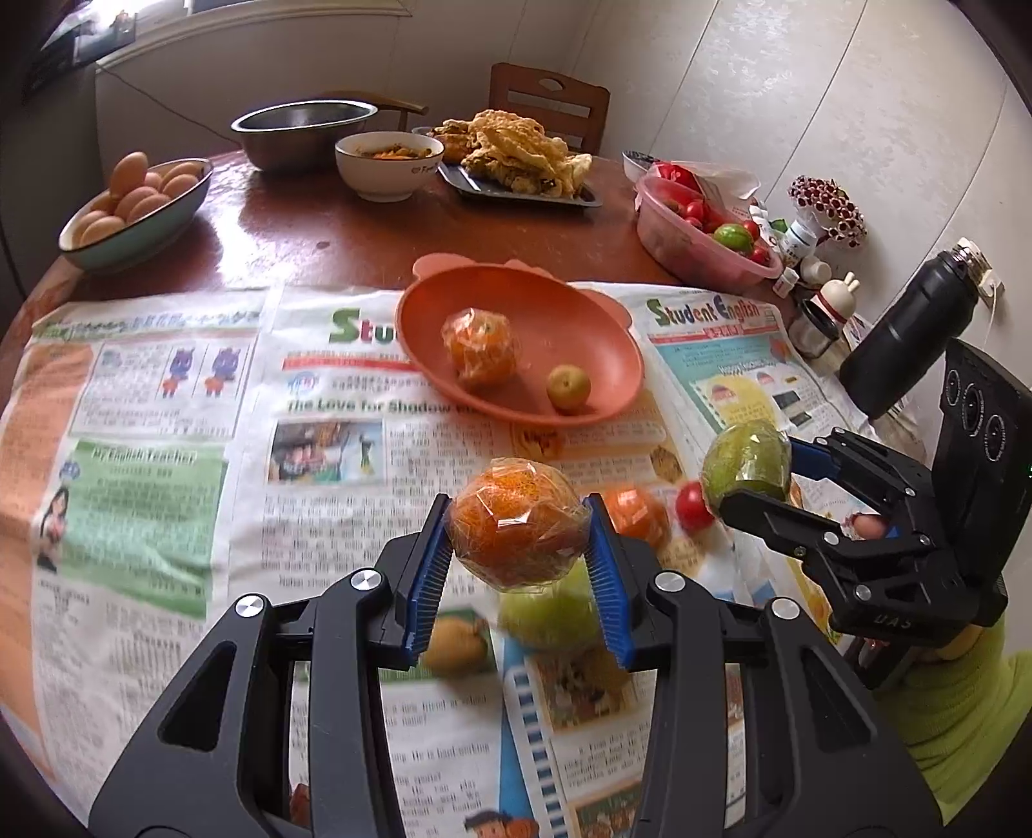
Before the grasp: does the wrapped orange fit within a 22 mm grip aperture?

No.

depth from camera for the small yellow fruit
(Unit: mm)

223 mm, roughly.

need distance the wrapped orange seen at column 518, row 530 to the plate seen at column 607, row 336
(Unit: mm)

Looks like 204 mm.

